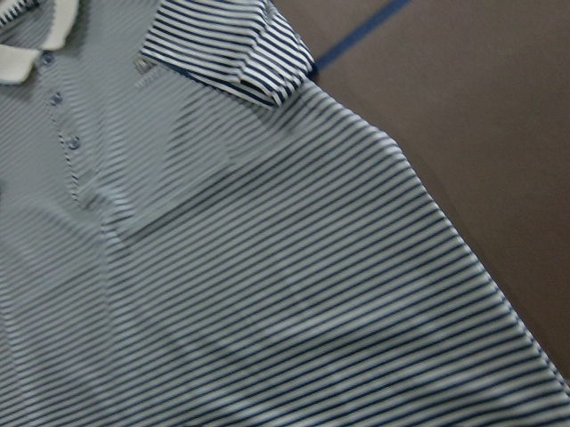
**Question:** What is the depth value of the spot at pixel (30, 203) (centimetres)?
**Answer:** 38.7

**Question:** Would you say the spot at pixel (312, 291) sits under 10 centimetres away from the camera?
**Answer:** no

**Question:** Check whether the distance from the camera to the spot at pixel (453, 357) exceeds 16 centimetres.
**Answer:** yes

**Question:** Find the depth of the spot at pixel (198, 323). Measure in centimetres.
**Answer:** 29.7

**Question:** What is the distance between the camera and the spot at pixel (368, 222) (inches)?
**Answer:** 10.5

